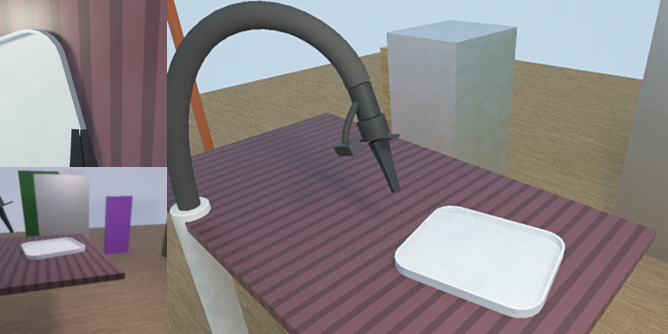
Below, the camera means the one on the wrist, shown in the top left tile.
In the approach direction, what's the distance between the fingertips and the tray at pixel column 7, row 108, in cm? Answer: 16.4 cm
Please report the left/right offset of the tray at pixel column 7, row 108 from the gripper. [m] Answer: 0.120 m left
